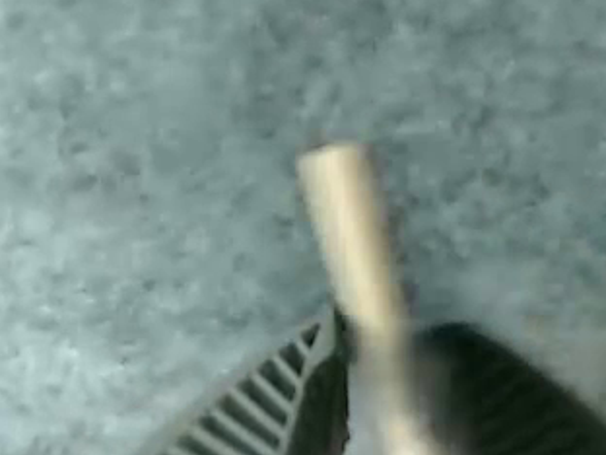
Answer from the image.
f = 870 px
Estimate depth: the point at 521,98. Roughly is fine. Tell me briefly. Close to 106 millimeters.
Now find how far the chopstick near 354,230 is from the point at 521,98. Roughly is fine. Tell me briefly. It's about 27 millimeters.
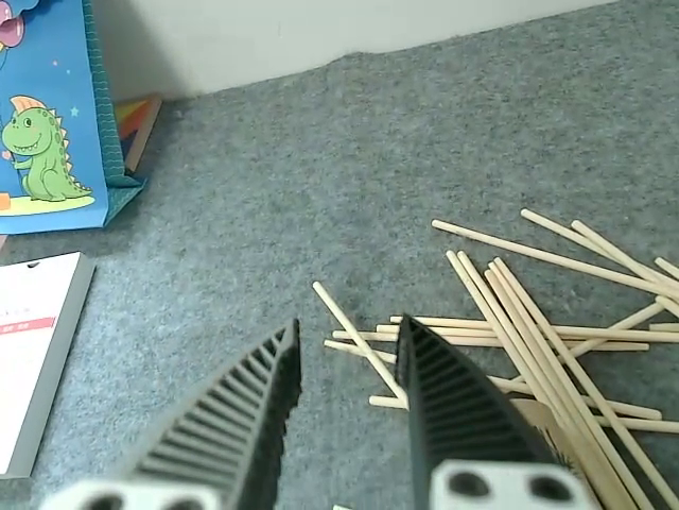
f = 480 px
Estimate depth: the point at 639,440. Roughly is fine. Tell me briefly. Close to 256 millimeters.
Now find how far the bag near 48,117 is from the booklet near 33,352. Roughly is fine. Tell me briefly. It's about 213 millimeters.
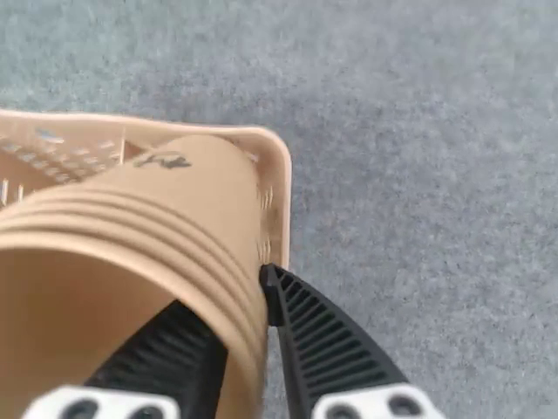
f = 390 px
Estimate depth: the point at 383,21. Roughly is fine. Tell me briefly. Close to 367 millimeters.
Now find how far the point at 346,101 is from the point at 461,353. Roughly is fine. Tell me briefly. It's about 235 millimeters.
